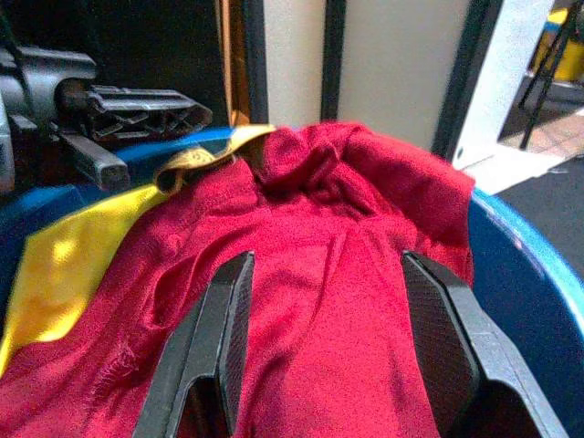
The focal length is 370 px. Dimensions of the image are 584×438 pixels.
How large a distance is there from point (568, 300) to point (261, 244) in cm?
14.4

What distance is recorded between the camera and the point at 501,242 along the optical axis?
200 mm

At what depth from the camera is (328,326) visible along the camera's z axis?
16.5 cm

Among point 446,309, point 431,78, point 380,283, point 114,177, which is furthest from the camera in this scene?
point 431,78

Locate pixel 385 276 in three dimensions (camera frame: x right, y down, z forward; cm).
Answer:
(5.0, 3.3, 20.0)

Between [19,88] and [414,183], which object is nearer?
[19,88]

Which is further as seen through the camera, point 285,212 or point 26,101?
point 285,212

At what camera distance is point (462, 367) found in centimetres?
7.2

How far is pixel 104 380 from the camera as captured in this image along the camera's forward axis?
170 mm

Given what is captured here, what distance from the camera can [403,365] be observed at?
0.528 feet

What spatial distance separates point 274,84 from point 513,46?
60.9 centimetres

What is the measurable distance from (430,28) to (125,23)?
785 millimetres

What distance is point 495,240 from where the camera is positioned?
203 millimetres

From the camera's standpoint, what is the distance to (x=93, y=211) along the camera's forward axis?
0.795 feet

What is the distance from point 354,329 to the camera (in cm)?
16.6

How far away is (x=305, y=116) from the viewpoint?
2.957 ft

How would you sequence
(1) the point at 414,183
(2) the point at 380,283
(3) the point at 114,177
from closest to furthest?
1. (3) the point at 114,177
2. (2) the point at 380,283
3. (1) the point at 414,183

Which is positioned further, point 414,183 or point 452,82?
point 452,82

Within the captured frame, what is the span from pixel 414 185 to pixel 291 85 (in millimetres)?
674

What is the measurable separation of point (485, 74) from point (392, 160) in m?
0.848

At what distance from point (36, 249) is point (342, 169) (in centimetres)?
19.7

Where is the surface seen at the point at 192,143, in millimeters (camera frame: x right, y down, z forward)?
(-72, -52, 269)

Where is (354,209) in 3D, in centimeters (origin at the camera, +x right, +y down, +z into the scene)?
(4.3, -0.4, 25.5)
